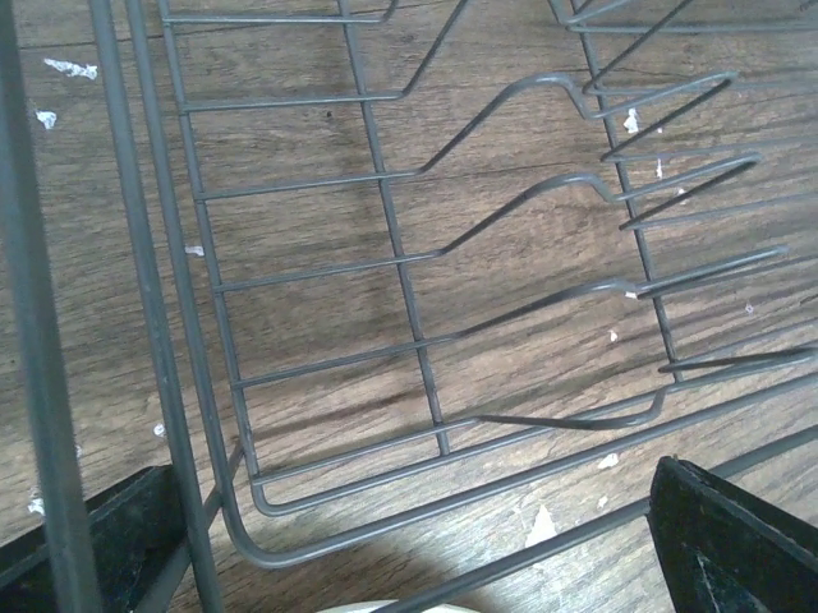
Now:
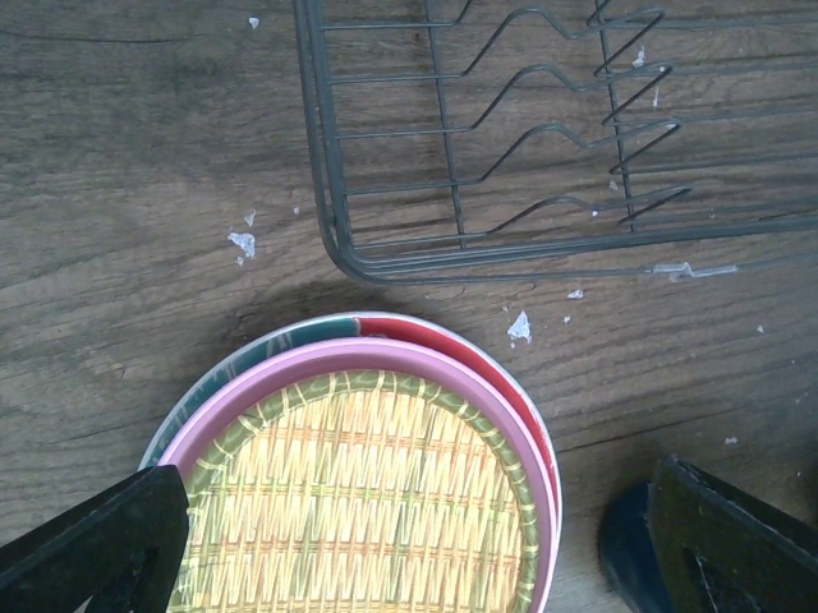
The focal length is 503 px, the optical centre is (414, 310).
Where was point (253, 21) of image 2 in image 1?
[46, 117]
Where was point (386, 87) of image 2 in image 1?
[290, 199]
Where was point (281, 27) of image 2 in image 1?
[100, 123]
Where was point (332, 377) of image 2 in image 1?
out of view
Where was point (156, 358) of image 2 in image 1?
out of view
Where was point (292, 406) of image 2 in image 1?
out of view
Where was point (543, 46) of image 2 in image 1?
[510, 112]
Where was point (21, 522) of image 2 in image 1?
out of view
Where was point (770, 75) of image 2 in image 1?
[776, 122]
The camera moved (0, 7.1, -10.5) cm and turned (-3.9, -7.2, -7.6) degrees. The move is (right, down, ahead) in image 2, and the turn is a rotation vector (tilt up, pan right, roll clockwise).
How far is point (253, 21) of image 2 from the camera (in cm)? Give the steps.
Match in image 1: (46, 117)
Lens distortion: small
Corrected for the turn = (46, 117) rotated by (3.9, 7.2, 7.6) degrees = (154, 52)
Shift in x = 154 − 253 = -99 px
Pixels from centre = 154 − 414 = -260 px
Depth = (focal length × move right − pixels from centre × move ahead) / shift = (503 × 0 − (-260) × (-10.5)) / (-99) = (0 − 2730) / (-99) = -2730 / (-99) = 27.6 cm
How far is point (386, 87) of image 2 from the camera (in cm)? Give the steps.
Match in image 1: (290, 199)
Lens distortion: small
Corrected for the turn = (290, 199) rotated by (3.9, 7.2, 7.6) degrees = (371, 154)
Shift in y = 154 − 87 = 67 px
Pixels from centre = 154 − 310 = -156 px
Depth = (focal length × move down − pixels from centre × move ahead) / shift = (503 × 7.1 − (-156) × (-10.5)) / 67 = (3571.3 − 1638) / 67 = 1933.3 / 67 = 28.9 cm
